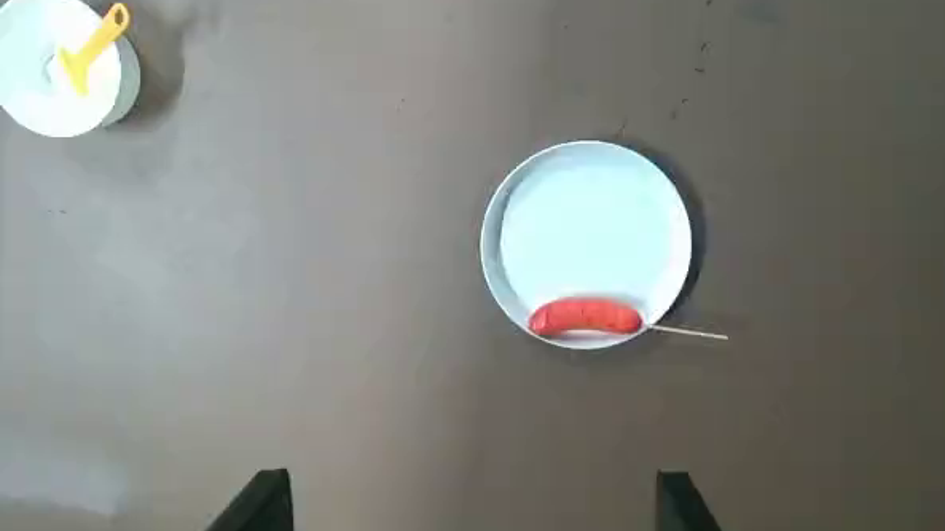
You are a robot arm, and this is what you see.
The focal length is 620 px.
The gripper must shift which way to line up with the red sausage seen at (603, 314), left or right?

Right

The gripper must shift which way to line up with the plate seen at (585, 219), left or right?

Right

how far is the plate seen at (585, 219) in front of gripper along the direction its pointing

~402mm

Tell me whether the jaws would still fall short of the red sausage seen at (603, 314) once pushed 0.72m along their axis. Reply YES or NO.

NO

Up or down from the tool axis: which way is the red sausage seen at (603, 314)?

Down

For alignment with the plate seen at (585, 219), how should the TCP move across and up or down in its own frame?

Right by 72mm, up by 46mm

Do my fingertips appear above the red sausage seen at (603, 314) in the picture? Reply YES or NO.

NO

